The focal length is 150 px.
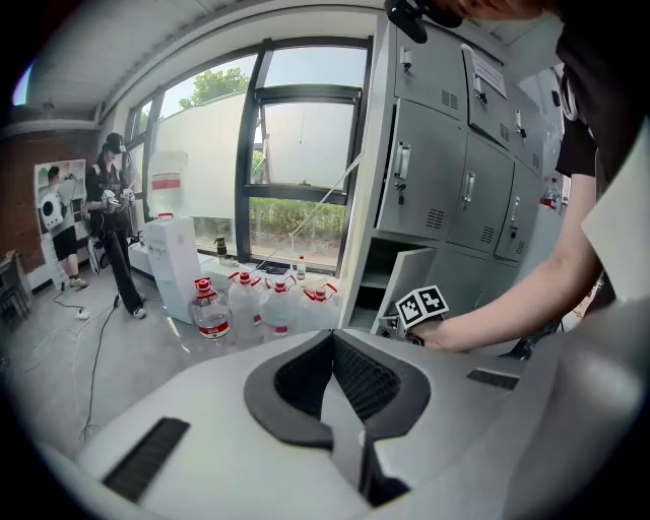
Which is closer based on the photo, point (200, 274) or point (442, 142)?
point (442, 142)

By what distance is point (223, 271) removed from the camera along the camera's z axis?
1.163 m

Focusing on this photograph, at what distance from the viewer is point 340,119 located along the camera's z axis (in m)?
0.927

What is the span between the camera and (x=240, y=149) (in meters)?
0.990

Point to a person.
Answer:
(111, 213)

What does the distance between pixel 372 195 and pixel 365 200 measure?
9.9 cm

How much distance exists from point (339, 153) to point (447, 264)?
40.77 inches

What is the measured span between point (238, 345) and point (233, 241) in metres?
0.962

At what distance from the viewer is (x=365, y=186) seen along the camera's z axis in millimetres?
596

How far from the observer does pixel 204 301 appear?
0.759 meters

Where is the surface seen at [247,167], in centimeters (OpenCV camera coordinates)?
(-67.9, -75.9, 109.0)

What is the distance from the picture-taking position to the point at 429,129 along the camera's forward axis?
1.136ft

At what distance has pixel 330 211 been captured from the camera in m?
1.227

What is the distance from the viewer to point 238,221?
1.209m

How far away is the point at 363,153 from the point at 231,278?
1131 mm

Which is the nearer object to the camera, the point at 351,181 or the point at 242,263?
the point at 351,181

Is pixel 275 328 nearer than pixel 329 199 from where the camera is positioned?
Yes

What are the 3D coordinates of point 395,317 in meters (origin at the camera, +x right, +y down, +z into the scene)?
(0.171, 0.153, 0.356)

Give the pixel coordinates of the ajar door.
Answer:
(412, 273)
